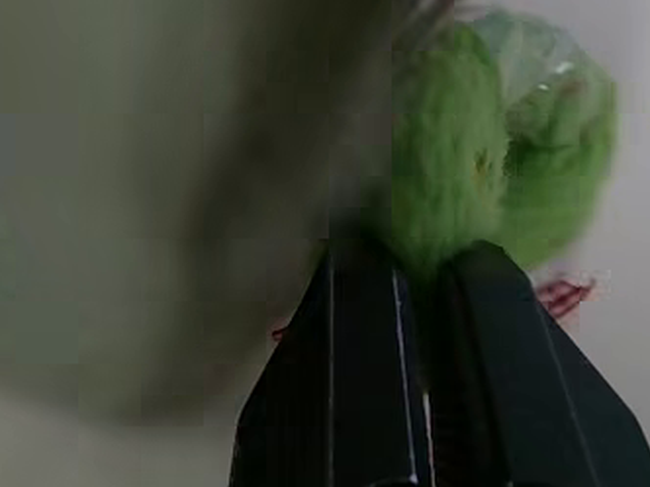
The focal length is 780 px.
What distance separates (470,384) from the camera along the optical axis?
6.7 cm

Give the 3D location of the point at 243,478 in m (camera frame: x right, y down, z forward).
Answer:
(-0.007, 0.019, 0.064)

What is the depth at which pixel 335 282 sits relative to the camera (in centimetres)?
7.6

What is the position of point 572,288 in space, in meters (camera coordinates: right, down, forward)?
(0.051, 0.009, 0.158)

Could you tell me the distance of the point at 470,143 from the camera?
0.271 ft

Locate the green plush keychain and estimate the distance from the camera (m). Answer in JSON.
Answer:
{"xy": [494, 153], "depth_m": 0.086}

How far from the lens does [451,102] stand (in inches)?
3.26

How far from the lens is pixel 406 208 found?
80 mm

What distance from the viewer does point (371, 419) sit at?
2.50 inches

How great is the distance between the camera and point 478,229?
0.266 feet

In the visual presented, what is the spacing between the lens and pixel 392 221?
0.263 feet

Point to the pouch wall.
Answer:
(92,34)
